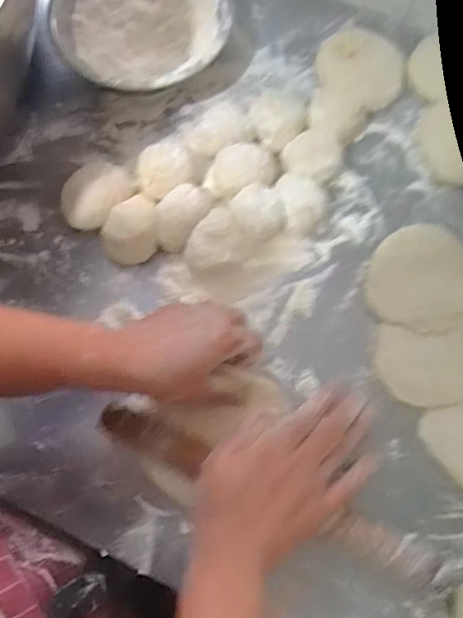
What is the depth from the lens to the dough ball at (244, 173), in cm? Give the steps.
Edges: (202, 184), (276, 159)
True size across the view ≈ 7.3 cm
Size in the image = √((276 − 202)² + (184 − 159)²) = 78 px
Focal length ≈ 480 px
Distance = focal length × true size / size in the image = 480 × 7.3 / 78 = 44.9 cm
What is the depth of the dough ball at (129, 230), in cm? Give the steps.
Edges: (135, 195), (135, 265)
True size across the view ≈ 6.4 cm
Size in the image = 265 − 195 = 70 px
Distance = focal length × true size / size in the image = 480 × 6.4 / 70 = 43.9 cm
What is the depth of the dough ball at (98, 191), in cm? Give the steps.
Edges: (66, 222), (123, 166)
True size across the view ≈ 7.5 cm
Size in the image = √((123 − 66)² + (222 − 166)²) = 80 px
Distance = focal length × true size / size in the image = 480 × 7.5 / 80 = 45.0 cm
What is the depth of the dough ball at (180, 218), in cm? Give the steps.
Edges: (200, 186), (159, 247)
True size across the view ≈ 6.7 cm
Size in the image = √((200 − 159)² + (247 − 186)²) = 73 px
Distance = focal length × true size / size in the image = 480 × 6.7 / 73 = 44.1 cm
